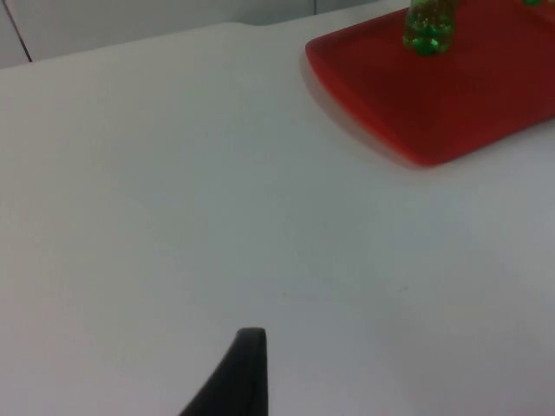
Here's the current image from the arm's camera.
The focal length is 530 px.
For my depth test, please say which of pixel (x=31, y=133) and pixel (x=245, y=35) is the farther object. pixel (x=245, y=35)
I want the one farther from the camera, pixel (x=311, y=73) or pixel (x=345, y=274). pixel (x=311, y=73)
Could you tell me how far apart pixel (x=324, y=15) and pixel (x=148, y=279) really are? 473 millimeters
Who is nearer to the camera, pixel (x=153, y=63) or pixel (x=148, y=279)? pixel (x=148, y=279)
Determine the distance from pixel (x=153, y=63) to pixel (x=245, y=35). 130 millimeters
